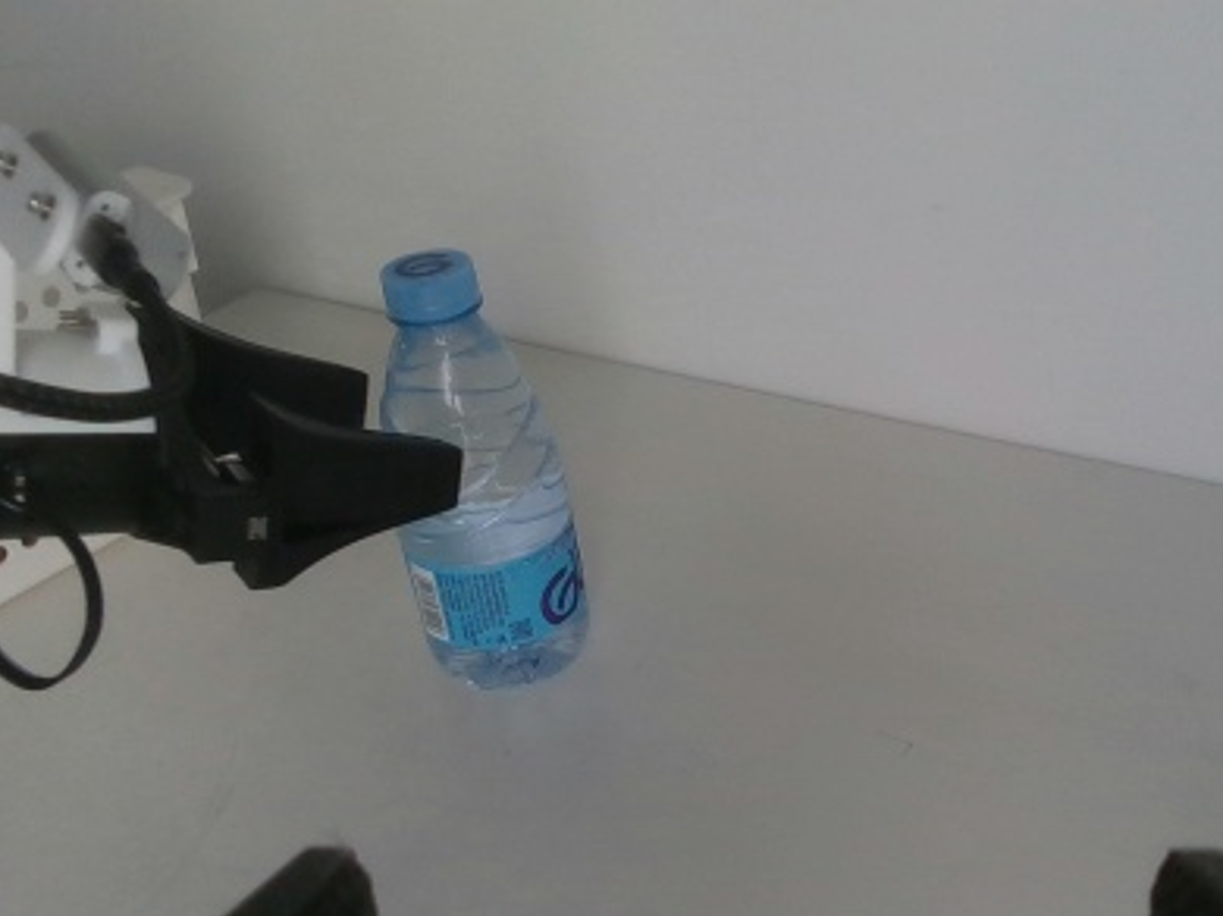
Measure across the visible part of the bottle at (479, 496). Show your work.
Actual size ≈ 16.4 cm
Endpoints: (431, 253), (516, 681)
Size in the image = √((516 − 431)² + (681 − 253)²) = 436 px
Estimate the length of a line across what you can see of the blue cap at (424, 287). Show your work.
Actual size ≈ 3.1 cm
Endpoints: (384, 296), (476, 277)
Size in the image = √((476 − 384)² + (296 − 277)²) = 94 px
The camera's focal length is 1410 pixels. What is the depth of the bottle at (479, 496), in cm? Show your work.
Distance = focal length × actual size / size in the image = 1410 × 16.4 / 436 = 53.0 cm
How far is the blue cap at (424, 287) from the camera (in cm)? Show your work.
Distance = focal length × actual size / size in the image = 1410 × 3.1 / 94 = 46.5 cm
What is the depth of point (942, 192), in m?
0.62
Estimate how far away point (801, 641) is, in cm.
55.6
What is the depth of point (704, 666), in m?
0.55
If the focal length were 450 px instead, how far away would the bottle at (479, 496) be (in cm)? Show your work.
Distance = focal length × actual size / size in the image = 450 × 16.4 / 436 = 16.9 cm
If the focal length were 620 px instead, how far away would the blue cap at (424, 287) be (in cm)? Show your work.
Distance = focal length × actual size / size in the image = 620 × 3.1 / 94 = 20.4 cm
